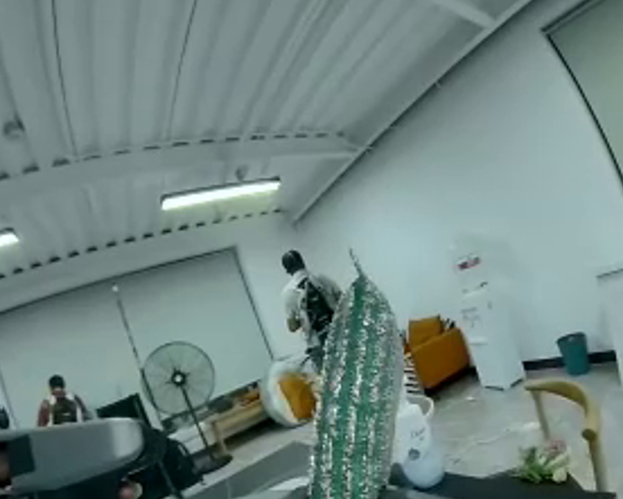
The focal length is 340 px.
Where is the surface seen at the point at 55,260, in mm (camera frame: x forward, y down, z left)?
(3736, 17, 3119)

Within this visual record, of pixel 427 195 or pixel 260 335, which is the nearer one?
pixel 427 195

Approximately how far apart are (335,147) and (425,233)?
52.41 inches

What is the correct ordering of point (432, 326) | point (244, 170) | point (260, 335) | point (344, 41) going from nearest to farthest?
point (344, 41), point (432, 326), point (244, 170), point (260, 335)

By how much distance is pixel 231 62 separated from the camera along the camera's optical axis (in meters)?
2.283

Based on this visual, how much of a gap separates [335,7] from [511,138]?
5.500 feet

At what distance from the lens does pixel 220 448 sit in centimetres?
334.1

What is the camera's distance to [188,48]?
2030mm

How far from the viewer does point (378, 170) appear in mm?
3840

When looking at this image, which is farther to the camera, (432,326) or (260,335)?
(260,335)

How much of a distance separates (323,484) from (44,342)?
183.32 inches

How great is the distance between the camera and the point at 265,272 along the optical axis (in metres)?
4.892

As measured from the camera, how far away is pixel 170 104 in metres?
2.436

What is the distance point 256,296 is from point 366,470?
15.565 ft

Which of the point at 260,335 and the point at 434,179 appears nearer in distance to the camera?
the point at 434,179

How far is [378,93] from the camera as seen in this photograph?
10.542ft

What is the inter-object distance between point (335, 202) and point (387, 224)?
949 millimetres

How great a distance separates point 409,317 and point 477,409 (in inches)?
61.76

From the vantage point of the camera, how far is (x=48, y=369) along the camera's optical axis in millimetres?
3295

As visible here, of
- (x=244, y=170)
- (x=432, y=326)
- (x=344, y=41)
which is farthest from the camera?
(x=244, y=170)

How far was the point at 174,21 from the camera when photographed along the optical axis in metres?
1.805

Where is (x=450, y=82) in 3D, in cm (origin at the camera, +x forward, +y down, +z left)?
(293.8, -158.7, -122.9)

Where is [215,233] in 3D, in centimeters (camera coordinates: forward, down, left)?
(475.3, -23.7, 133.0)
